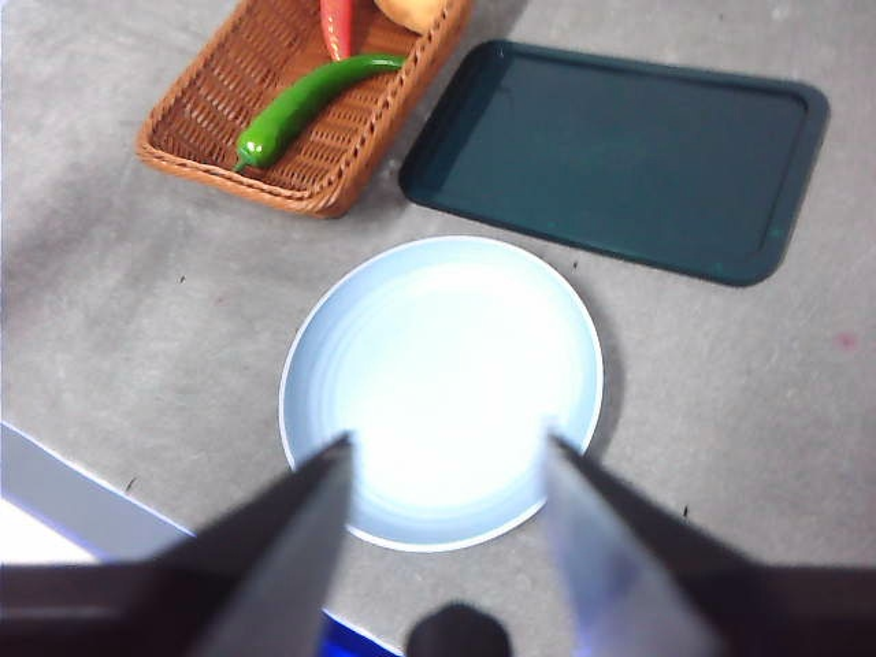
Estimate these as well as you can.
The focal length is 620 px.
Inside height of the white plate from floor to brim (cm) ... 2.0
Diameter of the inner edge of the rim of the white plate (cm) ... 18.9
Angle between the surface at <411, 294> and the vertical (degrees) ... 89
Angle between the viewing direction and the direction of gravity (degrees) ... 29
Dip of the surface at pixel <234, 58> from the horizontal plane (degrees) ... 73
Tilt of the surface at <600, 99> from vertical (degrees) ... 89
